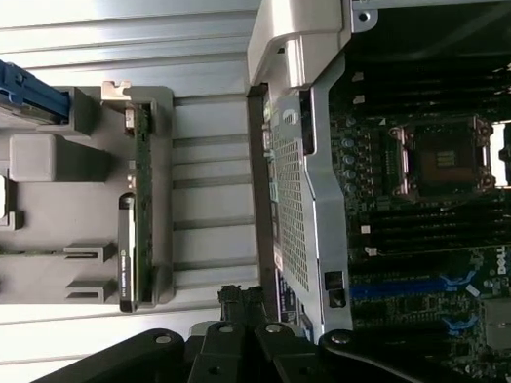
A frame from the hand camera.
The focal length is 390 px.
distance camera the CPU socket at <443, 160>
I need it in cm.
~35.4 cm

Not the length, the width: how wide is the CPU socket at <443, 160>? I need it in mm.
~84 mm

